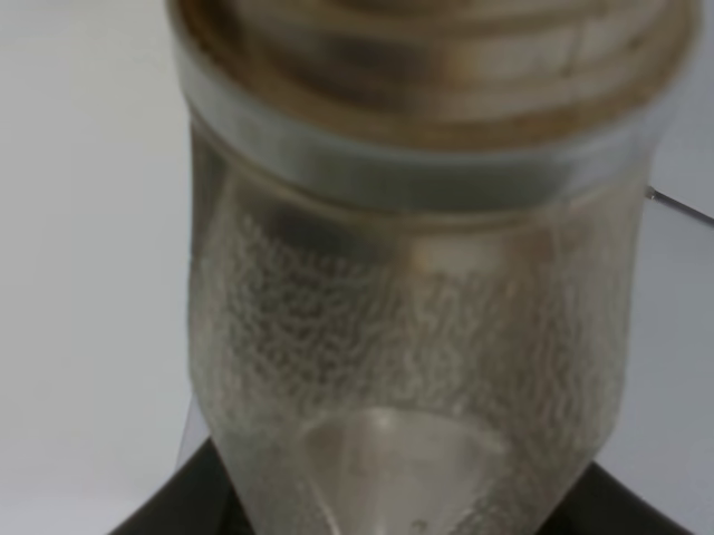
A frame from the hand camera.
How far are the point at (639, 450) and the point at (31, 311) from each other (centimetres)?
approximately 29 cm
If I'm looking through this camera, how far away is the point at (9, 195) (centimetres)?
approximately 26 cm
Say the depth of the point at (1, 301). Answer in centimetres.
approximately 27 cm
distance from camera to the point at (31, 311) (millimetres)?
approximately 286 mm
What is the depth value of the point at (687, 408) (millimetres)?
approximately 327 mm
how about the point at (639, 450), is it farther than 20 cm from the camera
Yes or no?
yes
